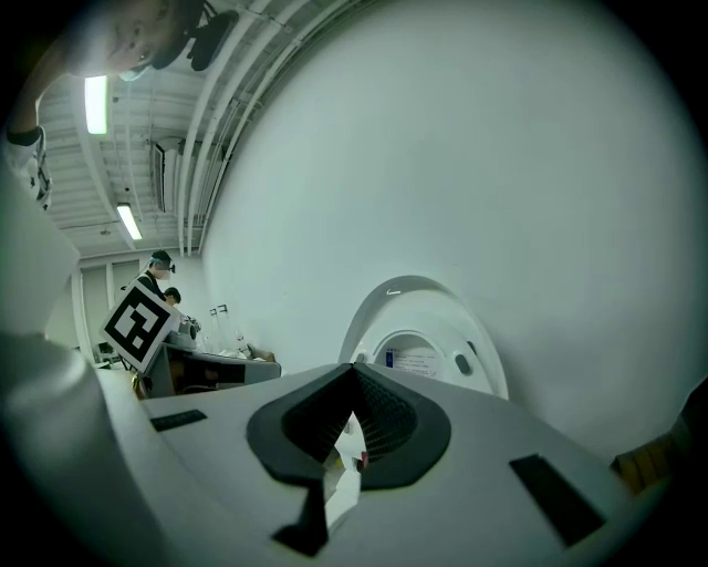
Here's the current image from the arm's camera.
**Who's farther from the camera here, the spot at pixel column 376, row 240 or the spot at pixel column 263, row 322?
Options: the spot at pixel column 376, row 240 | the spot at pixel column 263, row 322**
the spot at pixel column 263, row 322

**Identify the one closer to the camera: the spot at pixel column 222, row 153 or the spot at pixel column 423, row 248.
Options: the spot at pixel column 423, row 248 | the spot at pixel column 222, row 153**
the spot at pixel column 423, row 248

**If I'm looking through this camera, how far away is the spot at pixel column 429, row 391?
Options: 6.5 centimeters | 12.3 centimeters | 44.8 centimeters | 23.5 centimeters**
6.5 centimeters

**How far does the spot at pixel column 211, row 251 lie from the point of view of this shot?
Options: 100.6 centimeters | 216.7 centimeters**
216.7 centimeters

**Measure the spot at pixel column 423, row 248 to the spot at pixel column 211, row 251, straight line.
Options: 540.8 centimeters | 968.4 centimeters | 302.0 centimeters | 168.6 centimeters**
302.0 centimeters

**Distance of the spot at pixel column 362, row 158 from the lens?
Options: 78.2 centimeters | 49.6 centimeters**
49.6 centimeters

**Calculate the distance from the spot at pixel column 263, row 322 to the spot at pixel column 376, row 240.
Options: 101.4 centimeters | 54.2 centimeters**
101.4 centimeters

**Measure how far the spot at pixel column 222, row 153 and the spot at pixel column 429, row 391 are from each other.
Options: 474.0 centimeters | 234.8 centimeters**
234.8 centimeters

